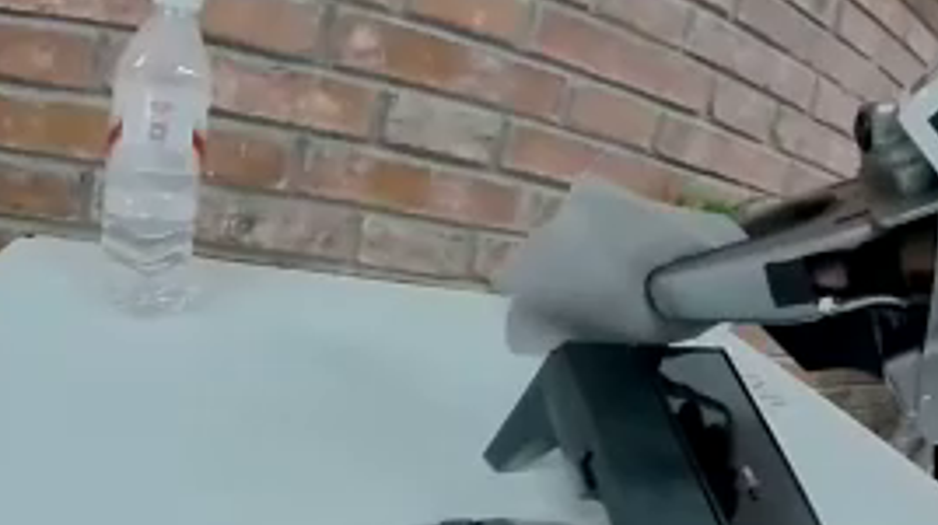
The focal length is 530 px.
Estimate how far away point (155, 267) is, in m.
0.330
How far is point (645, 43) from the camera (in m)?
0.519
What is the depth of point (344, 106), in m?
0.453
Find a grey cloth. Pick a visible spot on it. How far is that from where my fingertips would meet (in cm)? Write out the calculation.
Where the fingertips would meet: pixel (500, 510), depth ≈ 11.0 cm
Grey cloth: pixel (579, 271), depth ≈ 25.6 cm
Forward = object depth − fingertip depth = 25.6 − 11.0 = 14.6 cm
Right of the fingertips ≈ 4.8 cm
Down from the fingertips ≈ -5.2 cm
Total distance = √(forward² + right² + down²) = √(14.6² + 4.8² + (-5.2)²) = 16.2 cm
